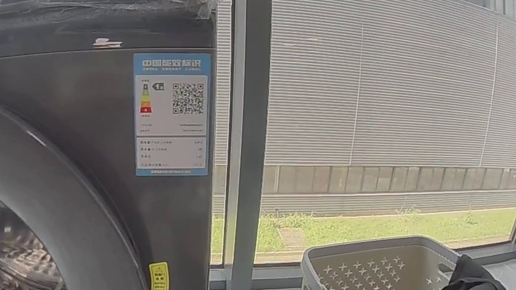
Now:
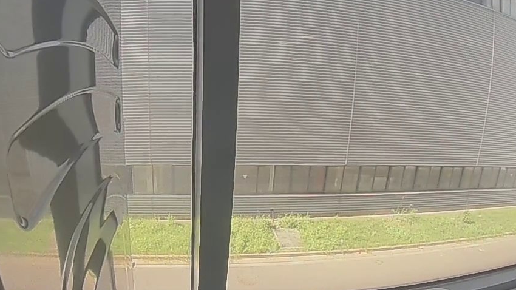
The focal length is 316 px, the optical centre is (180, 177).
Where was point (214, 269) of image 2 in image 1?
[246, 235]
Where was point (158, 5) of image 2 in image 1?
hidden
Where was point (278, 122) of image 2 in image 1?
[291, 120]
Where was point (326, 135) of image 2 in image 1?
[327, 130]
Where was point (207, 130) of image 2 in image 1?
[243, 124]
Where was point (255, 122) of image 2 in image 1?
[274, 120]
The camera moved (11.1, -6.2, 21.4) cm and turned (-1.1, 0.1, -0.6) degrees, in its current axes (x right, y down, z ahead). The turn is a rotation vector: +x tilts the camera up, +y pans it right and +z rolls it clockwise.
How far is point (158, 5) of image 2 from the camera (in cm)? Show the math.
In image 1: hidden, so can't triangulate
Estimated depth ≈ 62.3 cm
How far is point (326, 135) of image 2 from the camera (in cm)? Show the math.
In image 1: (327, 130)
Lens distortion: too large to triangulate
Estimated depth ≈ 73.1 cm
